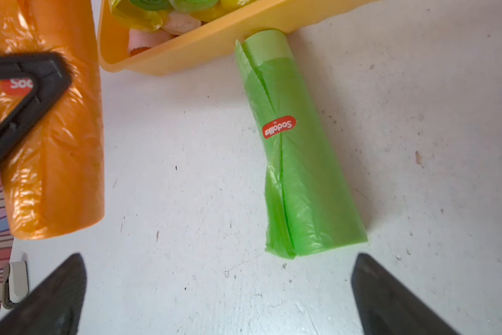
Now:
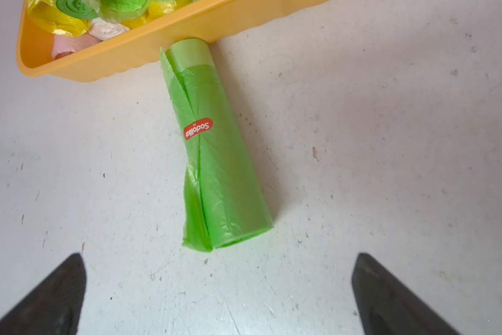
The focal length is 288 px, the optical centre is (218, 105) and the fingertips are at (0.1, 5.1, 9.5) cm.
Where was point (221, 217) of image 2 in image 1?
[308, 225]
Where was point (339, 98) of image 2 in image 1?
[452, 94]
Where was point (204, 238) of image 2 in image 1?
[287, 244]
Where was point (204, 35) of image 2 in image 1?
[282, 26]
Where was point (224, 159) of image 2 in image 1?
[310, 161]
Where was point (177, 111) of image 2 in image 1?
[254, 107]
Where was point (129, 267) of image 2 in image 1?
[202, 260]
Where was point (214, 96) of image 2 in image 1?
[296, 92]
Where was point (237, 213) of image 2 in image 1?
[327, 222]
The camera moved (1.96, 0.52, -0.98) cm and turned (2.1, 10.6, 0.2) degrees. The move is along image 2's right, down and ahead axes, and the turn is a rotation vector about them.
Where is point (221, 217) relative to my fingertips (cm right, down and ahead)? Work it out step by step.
Match in image 1: (308, 225)
Lens distortion: small
Without the rotation = (308, 225) rotated by (-2.1, -10.6, -0.2) degrees = (253, 232)
Shift in x = 253 - 221 = 32 px
Pixels from centre = 253 - 218 = 35 px
Depth = (focal length * move right - pixels from centre * move ahead) / shift = (288 * 1.96 - 35 * (-0.98)) / 32 = (564.48 - (-34.3)) / 32 = 598.78 / 32 = 18.7 cm
Right of the camera ≈ 0.2 cm
Down from the camera ≈ 6.8 cm
From the fingertips = (right, down, depth) - fingertips = (0.2, 6.8, 18.7) - (0.1, 5.1, 9.5) = (0.1, 1.7, 9.2) cm
Between the fingers? no
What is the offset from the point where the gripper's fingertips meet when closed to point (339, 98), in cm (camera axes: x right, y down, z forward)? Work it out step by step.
Match in image 1: (452, 94)
Lens distortion: small
Without the rotation = (452, 94) rotated by (-2.1, -10.6, -0.2) degrees = (374, 105)
Shift in x = 374 - 339 = 35 px
Pixels from centre = 374 - 218 = 156 px
Depth = (focal length * move right - pixels from centre * move ahead) / shift = (288 * 1.96 - 156 * (-0.98)) / 35 = (564.48 - (-152.88)) / 35 = 717.36 / 35 = 20.5 cm
Right of the camera = (x - centre x) * depth / focal length = (339 - 218) * 20.5 / 288 = 8.6 cm
Down from the camera = (y - centre y) * depth / focal length = (98 - 105) * 20.5 / 288 = -0.5 cm
From the fingertips = (right, down, depth) - fingertips = (8.6, -0.5, 20.5) - (0.1, 5.1, 9.5) = (8.5, -5.6, 11.0) cm
Between the fingers? no
